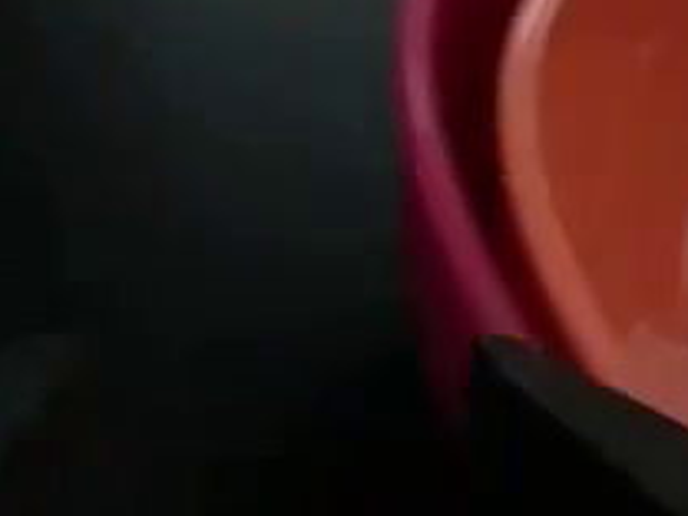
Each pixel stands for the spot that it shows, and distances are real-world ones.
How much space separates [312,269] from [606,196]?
0.075 metres

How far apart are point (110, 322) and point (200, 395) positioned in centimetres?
2.8

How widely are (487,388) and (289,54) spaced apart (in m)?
0.247

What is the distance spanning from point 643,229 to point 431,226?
11.2 centimetres

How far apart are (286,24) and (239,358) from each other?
5.08 inches

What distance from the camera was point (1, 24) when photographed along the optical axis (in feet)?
1.023

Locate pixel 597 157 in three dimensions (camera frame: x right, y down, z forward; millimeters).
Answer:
(55, -23, 254)

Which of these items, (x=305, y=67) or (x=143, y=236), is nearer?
(x=143, y=236)

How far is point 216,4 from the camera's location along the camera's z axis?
1.128ft

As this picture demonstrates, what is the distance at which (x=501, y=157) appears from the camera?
0.198m

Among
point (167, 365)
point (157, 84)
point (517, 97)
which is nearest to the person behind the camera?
point (517, 97)

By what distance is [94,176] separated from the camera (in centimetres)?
28.5

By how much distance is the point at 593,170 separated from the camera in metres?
0.253

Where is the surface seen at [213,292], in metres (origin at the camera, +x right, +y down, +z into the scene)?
(-0.034, 0.009, 0.273)

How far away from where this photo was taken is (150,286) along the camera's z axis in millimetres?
268

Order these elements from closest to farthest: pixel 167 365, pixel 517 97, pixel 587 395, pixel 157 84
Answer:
1. pixel 587 395
2. pixel 517 97
3. pixel 167 365
4. pixel 157 84

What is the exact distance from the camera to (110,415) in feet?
0.800

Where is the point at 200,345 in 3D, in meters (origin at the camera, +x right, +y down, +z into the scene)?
(-0.036, 0.021, 0.262)

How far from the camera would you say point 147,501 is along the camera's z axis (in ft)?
0.767

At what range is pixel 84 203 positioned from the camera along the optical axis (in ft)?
0.915

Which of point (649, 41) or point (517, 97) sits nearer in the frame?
point (517, 97)

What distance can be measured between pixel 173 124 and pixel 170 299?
62 mm
